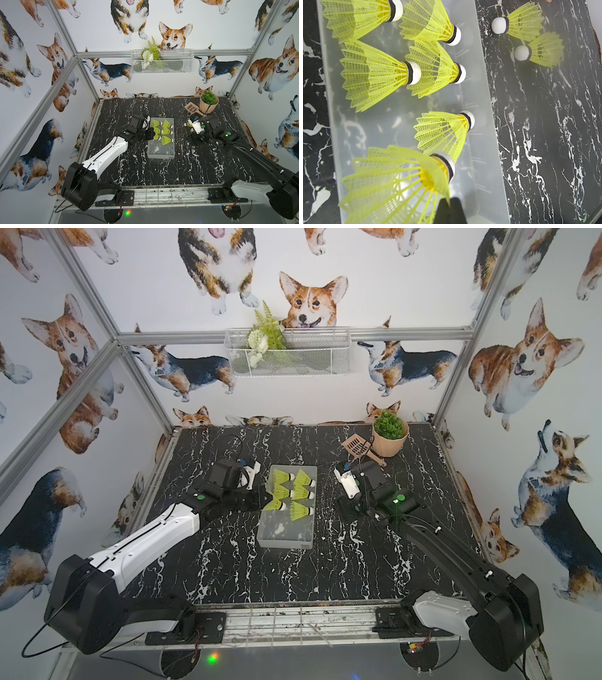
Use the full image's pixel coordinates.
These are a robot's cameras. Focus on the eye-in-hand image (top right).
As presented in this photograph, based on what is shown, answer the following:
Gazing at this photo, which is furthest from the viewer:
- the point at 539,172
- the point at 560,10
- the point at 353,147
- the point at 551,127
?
the point at 560,10

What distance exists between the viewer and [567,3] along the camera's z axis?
49.3 cm

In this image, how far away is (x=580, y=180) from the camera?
442mm

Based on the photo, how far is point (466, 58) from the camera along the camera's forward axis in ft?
0.845

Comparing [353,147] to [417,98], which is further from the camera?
[417,98]

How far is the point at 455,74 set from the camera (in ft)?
0.793

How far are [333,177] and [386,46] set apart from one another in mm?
144

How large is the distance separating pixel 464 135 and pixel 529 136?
0.602ft

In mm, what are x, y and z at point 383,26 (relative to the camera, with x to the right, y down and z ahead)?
(-85, -97, 228)

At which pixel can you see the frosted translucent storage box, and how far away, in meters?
(489,139), 0.247 meters

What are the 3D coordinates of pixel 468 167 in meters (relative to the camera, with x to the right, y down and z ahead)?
(0.022, 0.073, 0.279)

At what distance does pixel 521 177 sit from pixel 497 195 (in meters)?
0.111

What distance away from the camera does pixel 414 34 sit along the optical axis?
8.83 inches

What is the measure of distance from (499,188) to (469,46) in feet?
0.564

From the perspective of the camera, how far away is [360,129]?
0.679 feet

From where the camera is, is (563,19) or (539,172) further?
(563,19)

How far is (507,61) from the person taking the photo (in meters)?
0.346

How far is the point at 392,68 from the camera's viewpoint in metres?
0.184

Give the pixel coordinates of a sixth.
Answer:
[389,199]
